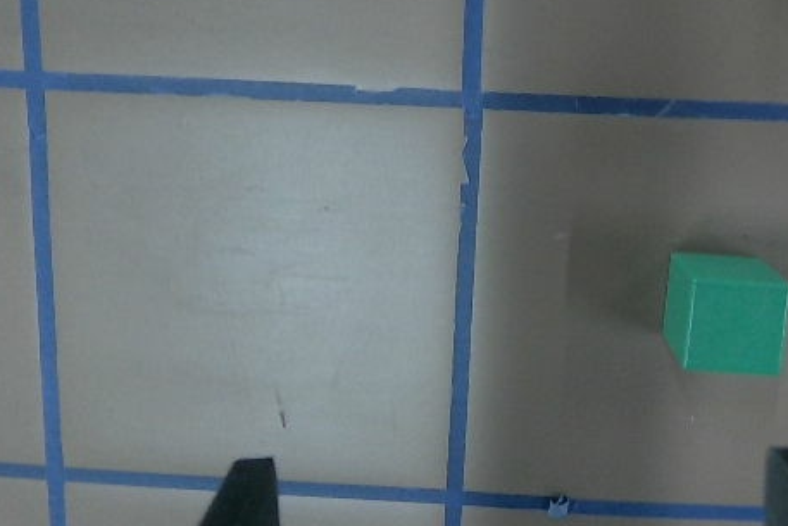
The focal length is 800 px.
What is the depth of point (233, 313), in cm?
45.9
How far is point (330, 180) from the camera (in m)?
0.441
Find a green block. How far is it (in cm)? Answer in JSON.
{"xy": [726, 318], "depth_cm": 40.2}
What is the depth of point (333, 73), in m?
0.429
